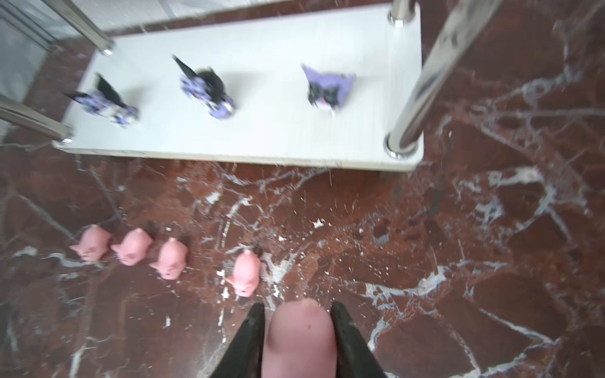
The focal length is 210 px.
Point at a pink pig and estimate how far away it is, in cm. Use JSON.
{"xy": [131, 251], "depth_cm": 28.7}
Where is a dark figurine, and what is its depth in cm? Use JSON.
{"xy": [101, 103], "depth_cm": 25.7}
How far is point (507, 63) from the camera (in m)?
0.276
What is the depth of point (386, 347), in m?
0.218
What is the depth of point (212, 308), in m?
0.266
